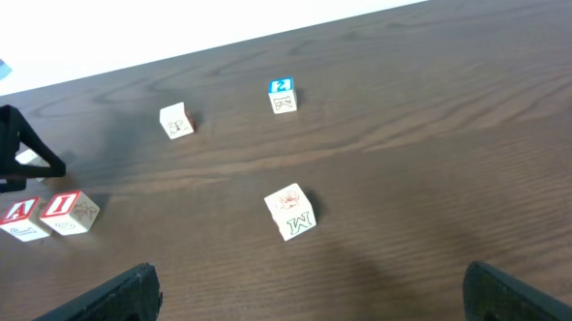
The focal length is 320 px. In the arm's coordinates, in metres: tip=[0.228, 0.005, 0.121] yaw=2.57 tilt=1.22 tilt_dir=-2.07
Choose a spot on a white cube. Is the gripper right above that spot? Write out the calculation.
White cube: pixel (20, 222)
Going straight down, the gripper lands: below the image
Error right in the image ≈ -0.296 m
Error up in the image ≈ 0.131 m
Image right, in the arm's axes = (cos(yaw), sin(yaw)) = (cos(2.57), sin(2.57)) = (-0.841, 0.541)
Image up, in the arm's axes = (-sin(yaw), cos(yaw)) = (-0.541, -0.841)
Move = error right × image right + error up × image up = -0.296 × (-0.841, 0.541) + 0.131 × (-0.541, -0.841) = (0.178, -0.270) m
New position = tip + move = (0.228, 0.005) + (0.178, -0.270) = (0.406, -0.265) m
Distance to move = √(0.178² + (-0.270)²) = 0.323 m
Lined up (within 0.02 m)? 0.323 ≥ 0.02, so no
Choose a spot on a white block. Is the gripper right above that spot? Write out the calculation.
White block: pixel (175, 120)
Going straight down, the gripper lands: below the image
Error right in the image ≈ -0.181 m
Error up in the image ≈ 0.266 m
Image right, in the arm's axes = (cos(yaw), sin(yaw)) = (cos(2.57), sin(2.57)) = (-0.841, 0.541)
Image up, in the arm's axes = (-sin(yaw), cos(yaw)) = (-0.541, -0.841)
Move = error right × image right + error up × image up = -0.181 × (-0.841, 0.541) + 0.266 × (-0.541, -0.841) = (0.008, -0.322) m
New position = tip + move = (0.228, 0.005) + (0.008, -0.322) = (0.236, -0.317) m
Distance to move = √(0.008² + (-0.322)²) = 0.322 m
Lined up (within 0.02 m)? 0.322 ≥ 0.02, so no
